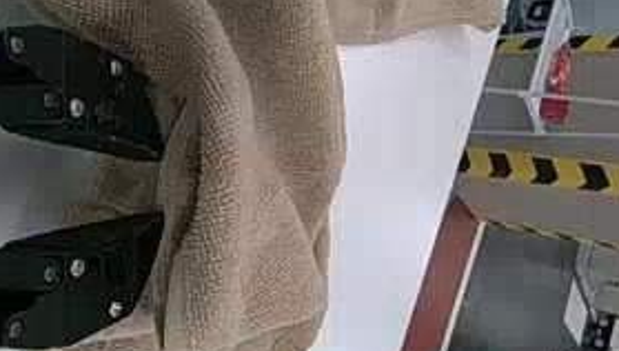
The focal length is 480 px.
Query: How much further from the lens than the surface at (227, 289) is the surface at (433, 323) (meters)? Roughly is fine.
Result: 2.4m
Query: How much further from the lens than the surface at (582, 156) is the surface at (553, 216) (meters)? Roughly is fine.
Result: 0.4m
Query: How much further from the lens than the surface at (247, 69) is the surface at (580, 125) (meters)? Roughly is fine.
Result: 1.7m
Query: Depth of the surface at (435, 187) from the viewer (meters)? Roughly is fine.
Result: 0.5m
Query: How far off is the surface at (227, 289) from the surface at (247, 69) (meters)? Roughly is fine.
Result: 0.1m
